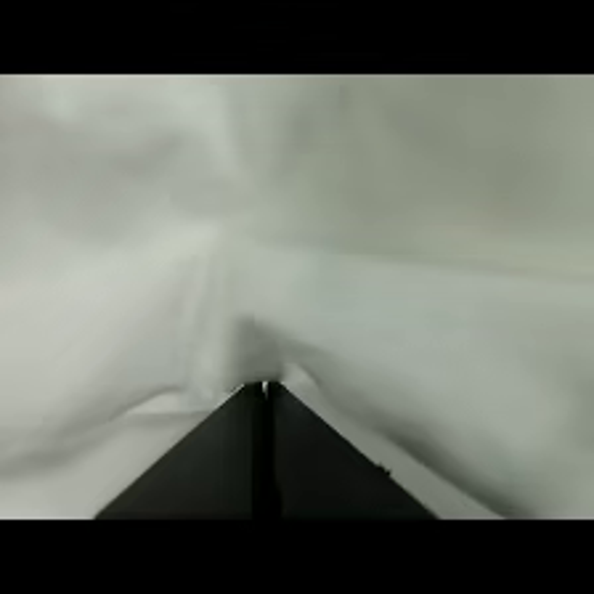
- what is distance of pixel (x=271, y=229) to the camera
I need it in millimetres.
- Roughly 222 mm.
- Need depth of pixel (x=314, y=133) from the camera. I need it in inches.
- Approximately 8.7 in.
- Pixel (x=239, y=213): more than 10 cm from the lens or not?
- yep
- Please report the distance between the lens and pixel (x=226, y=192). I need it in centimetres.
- Around 20.5 cm.
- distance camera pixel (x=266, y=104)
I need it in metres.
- Roughly 0.203 m from the viewpoint.
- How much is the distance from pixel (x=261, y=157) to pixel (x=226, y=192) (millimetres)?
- approx 16 mm
